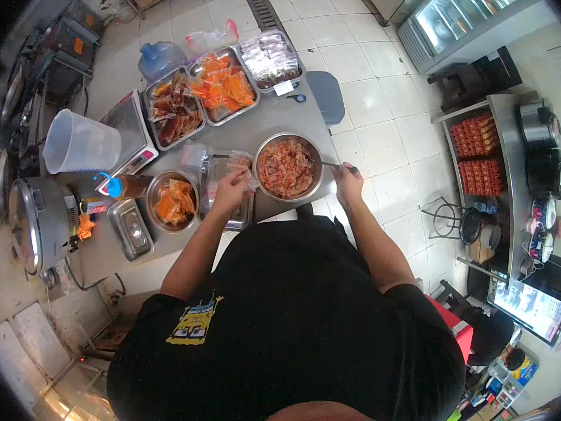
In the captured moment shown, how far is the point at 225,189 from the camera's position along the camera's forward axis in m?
0.542

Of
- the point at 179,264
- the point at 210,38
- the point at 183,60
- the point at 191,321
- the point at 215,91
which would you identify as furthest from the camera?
the point at 210,38

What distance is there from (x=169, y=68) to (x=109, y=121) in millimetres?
381

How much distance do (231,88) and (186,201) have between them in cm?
40.7

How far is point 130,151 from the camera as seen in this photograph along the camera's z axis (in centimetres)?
62.6

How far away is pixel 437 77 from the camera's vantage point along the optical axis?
1.302 meters

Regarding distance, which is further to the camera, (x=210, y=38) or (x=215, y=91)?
(x=210, y=38)

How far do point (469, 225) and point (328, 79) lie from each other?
140.0 cm

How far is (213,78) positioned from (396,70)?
1.688 meters

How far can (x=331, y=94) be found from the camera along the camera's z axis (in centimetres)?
104.5

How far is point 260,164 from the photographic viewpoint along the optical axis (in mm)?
667

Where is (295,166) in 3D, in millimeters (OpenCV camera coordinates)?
(47, -137, 669)

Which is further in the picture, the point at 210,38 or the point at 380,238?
the point at 210,38

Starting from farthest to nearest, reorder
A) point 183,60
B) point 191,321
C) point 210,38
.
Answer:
point 210,38 → point 183,60 → point 191,321

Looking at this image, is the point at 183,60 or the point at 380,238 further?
the point at 183,60

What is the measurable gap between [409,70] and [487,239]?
168.7 centimetres

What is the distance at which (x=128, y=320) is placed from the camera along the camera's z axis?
131.0 centimetres

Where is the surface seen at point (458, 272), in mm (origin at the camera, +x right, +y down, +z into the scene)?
(1882, 676, 1628)

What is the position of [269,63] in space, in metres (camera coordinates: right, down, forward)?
(-0.044, -0.502, 0.616)

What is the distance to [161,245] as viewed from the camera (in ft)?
2.390

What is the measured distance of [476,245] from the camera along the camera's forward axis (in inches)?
51.35

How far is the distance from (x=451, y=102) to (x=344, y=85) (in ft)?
3.551

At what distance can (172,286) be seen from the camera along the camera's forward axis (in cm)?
42.2
